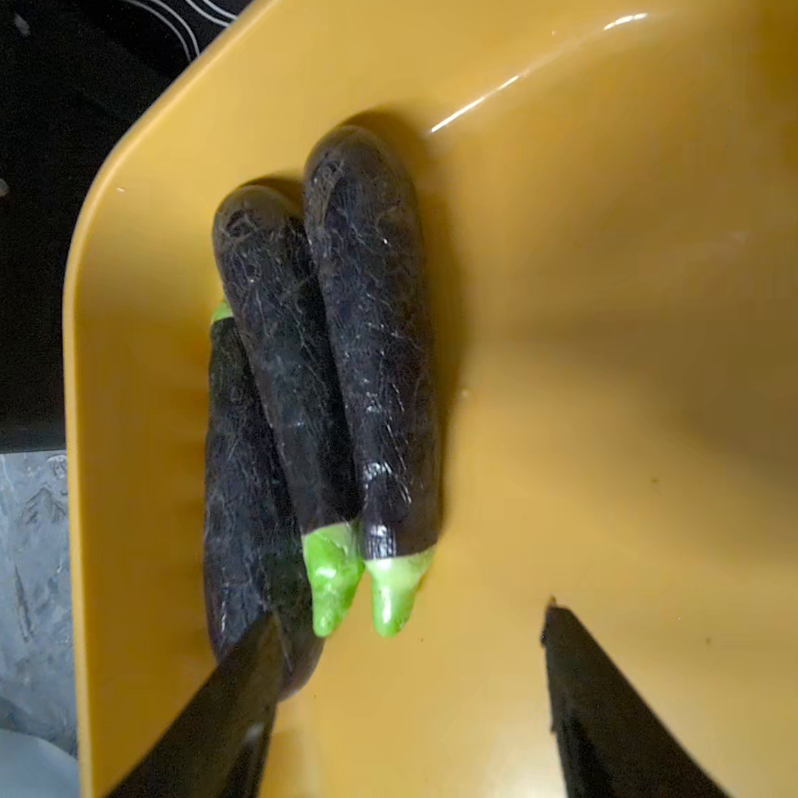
What would you say the width of the eggplant at (x=361, y=211) is, in centimetres? -> 2.8
